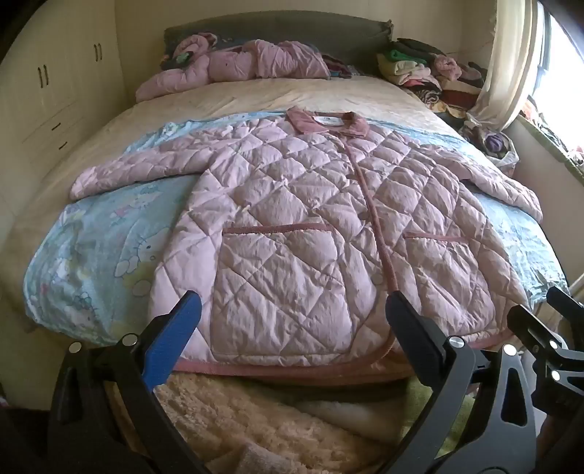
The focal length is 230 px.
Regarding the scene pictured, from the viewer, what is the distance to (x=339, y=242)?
285 mm

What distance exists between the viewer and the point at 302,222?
0.987 feet

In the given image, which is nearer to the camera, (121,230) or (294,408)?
(294,408)

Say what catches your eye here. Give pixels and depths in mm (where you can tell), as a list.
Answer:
- blue cartoon-print sheet (91, 247)
- pink quilted jacket (299, 219): 310 mm
- bed (120, 120): 888 mm
- collar (325, 122): 590 mm

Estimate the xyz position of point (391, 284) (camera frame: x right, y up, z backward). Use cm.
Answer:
(12.1, -6.4, -24.9)

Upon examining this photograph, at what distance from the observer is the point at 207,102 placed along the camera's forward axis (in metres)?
0.889

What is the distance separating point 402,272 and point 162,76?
5.648 feet

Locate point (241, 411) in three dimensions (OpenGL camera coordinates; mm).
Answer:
(-50, -178, -167)

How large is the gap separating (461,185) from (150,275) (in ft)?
1.979

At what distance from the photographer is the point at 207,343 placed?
206mm

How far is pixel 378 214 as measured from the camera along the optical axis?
32.1cm

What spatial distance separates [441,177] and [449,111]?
1607 mm

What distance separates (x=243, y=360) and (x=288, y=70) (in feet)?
5.028

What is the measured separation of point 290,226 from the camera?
0.975ft

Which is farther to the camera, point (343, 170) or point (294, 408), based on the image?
point (343, 170)

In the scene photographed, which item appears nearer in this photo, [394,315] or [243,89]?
[394,315]

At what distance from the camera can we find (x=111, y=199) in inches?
15.49

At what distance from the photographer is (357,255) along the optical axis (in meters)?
0.276
